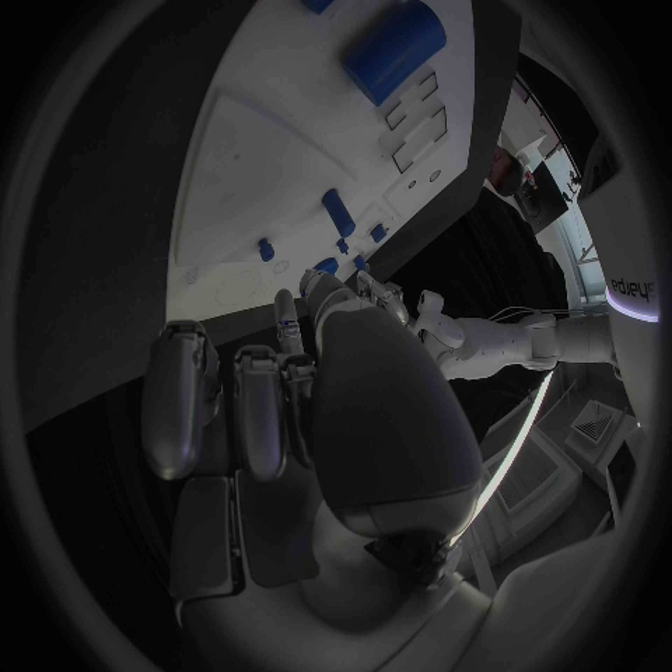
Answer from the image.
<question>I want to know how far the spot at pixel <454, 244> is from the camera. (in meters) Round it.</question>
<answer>0.99 metres.</answer>
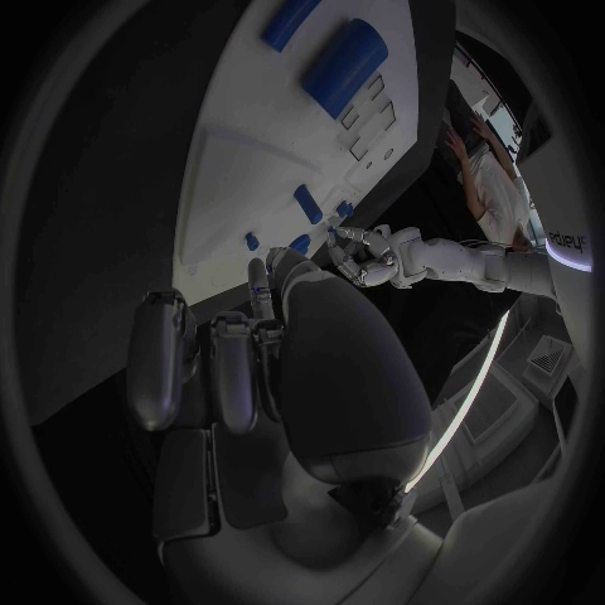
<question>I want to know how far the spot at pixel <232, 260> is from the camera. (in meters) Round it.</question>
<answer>0.22 metres.</answer>
